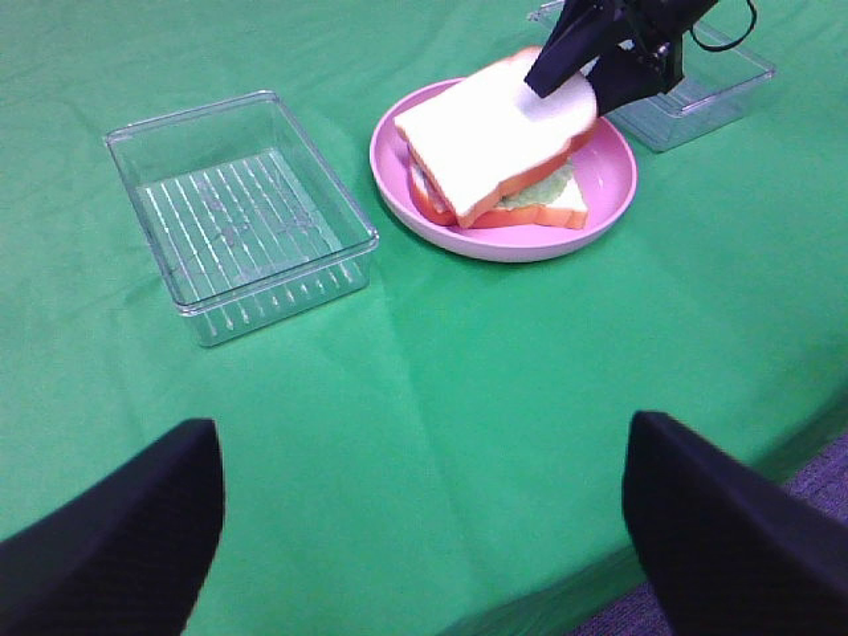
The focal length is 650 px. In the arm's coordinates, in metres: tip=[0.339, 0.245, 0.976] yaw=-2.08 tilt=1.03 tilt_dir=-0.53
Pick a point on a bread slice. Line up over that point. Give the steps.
Bread slice: pixel (486, 138)
Spot straight below the gripper: below the image
Offset right in the image ≈ 0.064 m
Offset up in the image ≈ 0.345 m
Image right, in the arm's axes = (cos(yaw), sin(yaw)) = (cos(-2.08), sin(-2.08)) = (-0.487, -0.873)
Image up, in the arm's axes = (-sin(yaw), cos(yaw)) = (0.873, -0.487)
Move = offset right * image right + offset up * image up = 0.064 * (-0.487, -0.873) + 0.345 * (0.873, -0.487) = (0.270, -0.224) m
Goal = tip + move = (0.339, 0.245) + (0.270, -0.224) = (0.609, 0.021) m
Distance to move = sqrt(0.270^2 + (-0.224)^2) = 0.351 m
Lined up already (within 0.02 m)? 0.351 >= 0.02, so no
